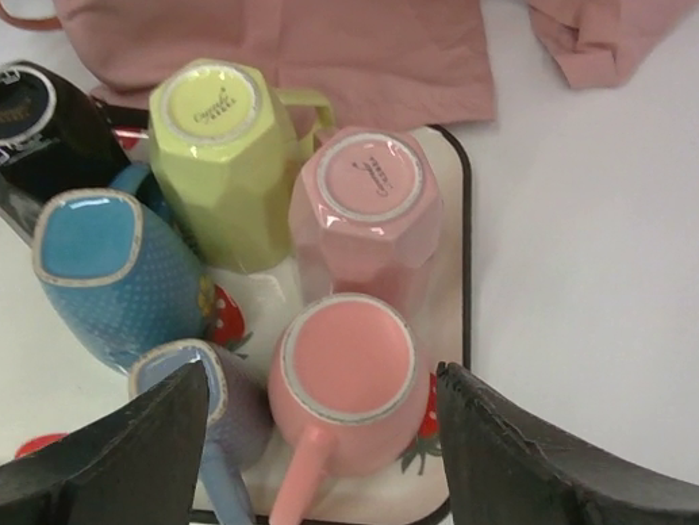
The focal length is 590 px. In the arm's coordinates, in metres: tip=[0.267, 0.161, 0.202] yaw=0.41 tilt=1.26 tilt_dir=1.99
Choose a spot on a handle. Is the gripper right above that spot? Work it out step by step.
Handle: pixel (318, 441)
Going straight down, the gripper lands at: (325, 433)
Offset right in the picture ≈ -0.003 m
Offset up in the picture ≈ -0.002 m
Picture right, in the arm's axes = (cos(yaw), sin(yaw)) = (cos(0.41), sin(0.41)) = (0.917, 0.399)
Picture up, in the arm's axes = (-sin(yaw), cos(yaw)) = (-0.399, 0.917)
Move = offset right · picture right + offset up · picture up = -0.003 · (0.917, 0.399) + (-0.002) · (-0.399, 0.917) = (-0.002, -0.003) m
Target = tip + move = (0.267, 0.161) + (-0.002, -0.003) = (0.265, 0.158) m
Length of the move = √((-0.002)² + (-0.003)²) = 0.004 m
Lined up (within 0.02 m)? 0.004 < 0.02, so yes
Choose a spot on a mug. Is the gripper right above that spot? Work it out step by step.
Mug: pixel (350, 372)
Going straight down, the gripper lands at: (325, 433)
Offset right in the picture ≈ 0.010 m
Offset up in the picture ≈ 0.024 m
Picture right, in the arm's axes = (cos(yaw), sin(yaw)) = (cos(0.41), sin(0.41)) = (0.917, 0.399)
Picture up, in the arm's axes = (-sin(yaw), cos(yaw)) = (-0.399, 0.917)
Move = offset right · picture right + offset up · picture up = 0.010 · (0.917, 0.399) + 0.024 · (-0.399, 0.917) = (0.000, 0.026) m
Target = tip + move = (0.267, 0.161) + (0.000, 0.026) = (0.267, 0.187) m
Length of the move = √(0.000² + 0.026²) = 0.026 m
Lined up (within 0.02 m)? 0.026 ≥ 0.02, so no
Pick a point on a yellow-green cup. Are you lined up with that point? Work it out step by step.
Yellow-green cup: pixel (230, 153)
Going straight down, the gripper lands at: (325, 433)
Offset right in the picture ≈ -0.044 m
Offset up in the picture ≈ 0.127 m
Picture right, in the arm's axes = (cos(yaw), sin(yaw)) = (cos(0.41), sin(0.41)) = (0.917, 0.399)
Picture up, in the arm's axes = (-sin(yaw), cos(yaw)) = (-0.399, 0.917)
Move = offset right · picture right + offset up · picture up = -0.044 · (0.917, 0.399) + 0.127 · (-0.399, 0.917) = (-0.091, 0.099) m
Target = tip + move = (0.267, 0.161) + (-0.091, 0.099) = (0.176, 0.260) m
Length of the move = √((-0.091)² + 0.099²) = 0.134 m
Lined up (within 0.02 m)? 0.134 ≥ 0.02, so no
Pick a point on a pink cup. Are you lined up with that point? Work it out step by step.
Pink cup: pixel (365, 210)
Going straight down, the gripper lands at: (325, 433)
Offset right in the picture ≈ 0.018 m
Offset up in the picture ≈ 0.096 m
Picture right, in the arm's axes = (cos(yaw), sin(yaw)) = (cos(0.41), sin(0.41)) = (0.917, 0.399)
Picture up, in the arm's axes = (-sin(yaw), cos(yaw)) = (-0.399, 0.917)
Move = offset right · picture right + offset up · picture up = 0.018 · (0.917, 0.399) + 0.096 · (-0.399, 0.917) = (-0.022, 0.095) m
Target = tip + move = (0.267, 0.161) + (-0.022, 0.095) = (0.245, 0.256) m
Length of the move = √((-0.022)² + 0.095²) = 0.098 m
Lined up (within 0.02 m)? 0.098 ≥ 0.02, so no
